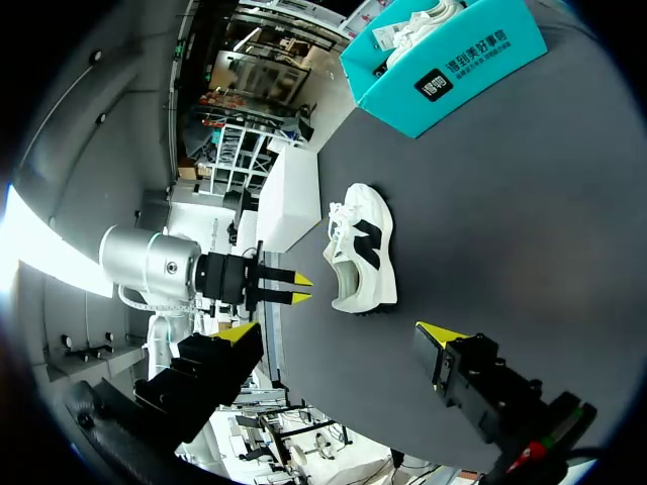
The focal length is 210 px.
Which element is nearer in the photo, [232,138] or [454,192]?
[454,192]

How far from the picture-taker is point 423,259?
0.361 m

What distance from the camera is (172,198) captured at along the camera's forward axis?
3895mm

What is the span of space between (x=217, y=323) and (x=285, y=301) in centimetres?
441.2

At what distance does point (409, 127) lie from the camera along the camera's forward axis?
0.358 m

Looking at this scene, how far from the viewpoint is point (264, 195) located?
907mm

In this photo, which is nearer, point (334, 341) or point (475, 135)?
point (475, 135)

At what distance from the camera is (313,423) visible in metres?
1.538

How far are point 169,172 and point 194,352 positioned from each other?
562.4 cm

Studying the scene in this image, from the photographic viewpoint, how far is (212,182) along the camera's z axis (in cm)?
405.9

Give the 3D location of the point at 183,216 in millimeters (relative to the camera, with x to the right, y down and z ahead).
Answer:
(-3663, -753, 4009)

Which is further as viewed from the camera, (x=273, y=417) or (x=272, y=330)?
(x=273, y=417)

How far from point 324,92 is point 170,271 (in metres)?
3.860

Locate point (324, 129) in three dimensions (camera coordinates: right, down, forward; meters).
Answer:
(-0.210, -1.714, 2.723)

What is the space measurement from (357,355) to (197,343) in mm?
485

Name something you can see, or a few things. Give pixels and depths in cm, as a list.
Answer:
- shoe (361, 249): 40.0 cm

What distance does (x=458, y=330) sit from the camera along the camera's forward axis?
0.922ft

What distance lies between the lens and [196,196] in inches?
167.18
